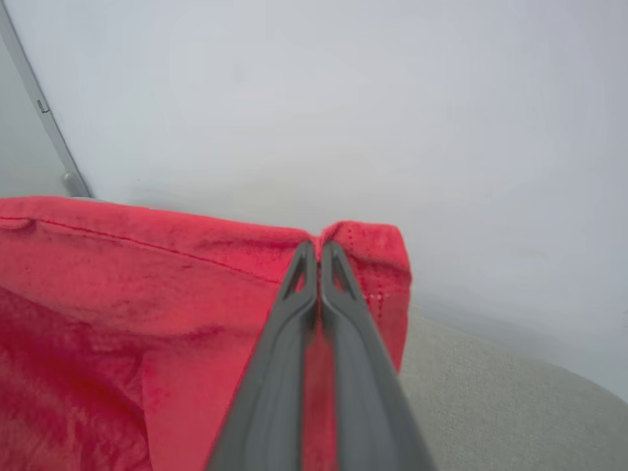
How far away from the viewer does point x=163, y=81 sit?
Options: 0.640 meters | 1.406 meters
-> 0.640 meters
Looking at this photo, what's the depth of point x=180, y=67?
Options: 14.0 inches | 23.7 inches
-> 23.7 inches
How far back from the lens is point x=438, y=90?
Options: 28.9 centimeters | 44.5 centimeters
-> 44.5 centimeters
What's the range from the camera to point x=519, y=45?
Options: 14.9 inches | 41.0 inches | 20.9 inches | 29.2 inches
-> 14.9 inches
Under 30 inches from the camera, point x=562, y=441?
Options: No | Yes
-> Yes
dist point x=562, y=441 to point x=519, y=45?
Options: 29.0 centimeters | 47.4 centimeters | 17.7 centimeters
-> 47.4 centimeters
